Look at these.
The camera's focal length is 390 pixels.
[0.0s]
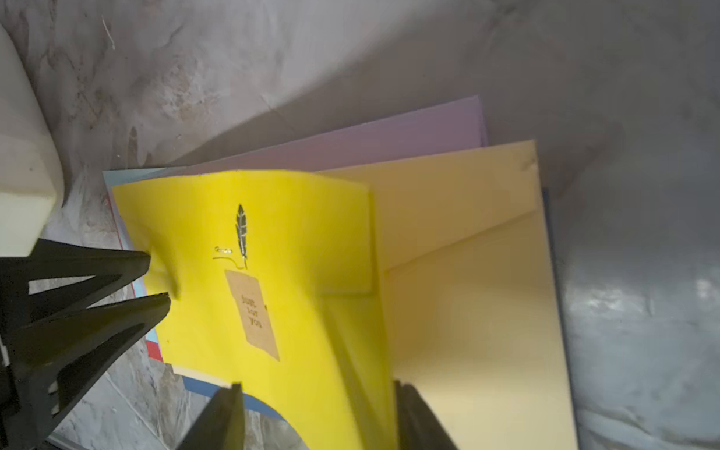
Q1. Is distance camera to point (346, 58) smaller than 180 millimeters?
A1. yes

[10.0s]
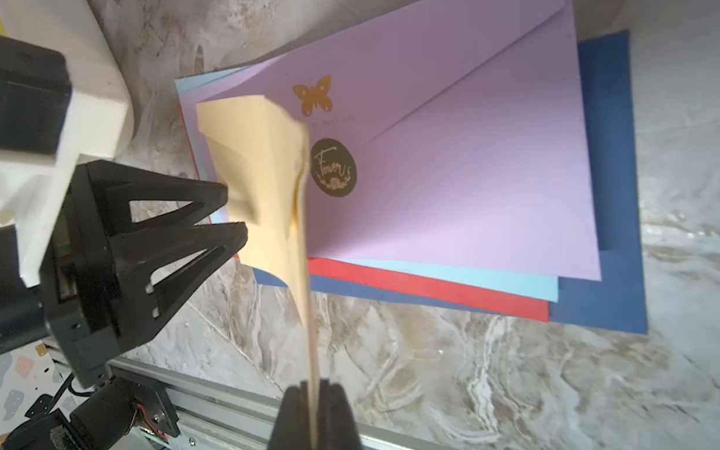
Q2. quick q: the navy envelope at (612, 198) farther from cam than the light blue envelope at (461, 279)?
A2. no

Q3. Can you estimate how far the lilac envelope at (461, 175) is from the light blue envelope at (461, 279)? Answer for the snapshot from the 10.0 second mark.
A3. 50 millimeters

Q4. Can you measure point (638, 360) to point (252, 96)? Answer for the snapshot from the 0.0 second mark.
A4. 155 millimeters

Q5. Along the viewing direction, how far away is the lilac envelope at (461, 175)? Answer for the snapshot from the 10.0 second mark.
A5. 175 millimeters

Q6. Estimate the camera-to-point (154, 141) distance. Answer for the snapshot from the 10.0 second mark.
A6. 277 millimeters

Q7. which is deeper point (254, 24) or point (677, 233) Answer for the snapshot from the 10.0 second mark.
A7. point (254, 24)

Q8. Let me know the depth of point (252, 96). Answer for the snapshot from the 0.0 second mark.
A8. 156 millimeters

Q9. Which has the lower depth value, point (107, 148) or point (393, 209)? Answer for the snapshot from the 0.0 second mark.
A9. point (393, 209)

